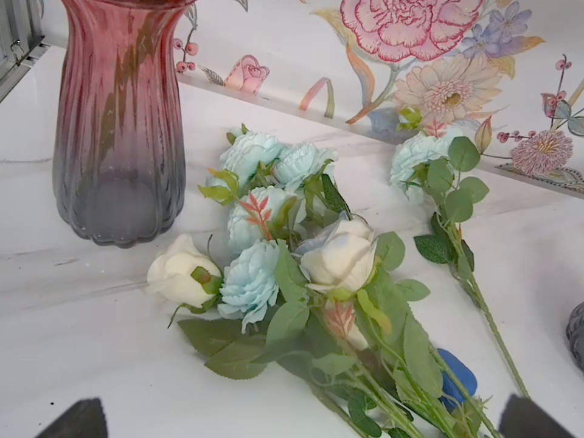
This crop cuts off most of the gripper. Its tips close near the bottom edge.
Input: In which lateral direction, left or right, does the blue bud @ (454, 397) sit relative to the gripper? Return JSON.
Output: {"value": "right"}
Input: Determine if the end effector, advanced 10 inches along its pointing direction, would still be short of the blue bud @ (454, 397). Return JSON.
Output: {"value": false}
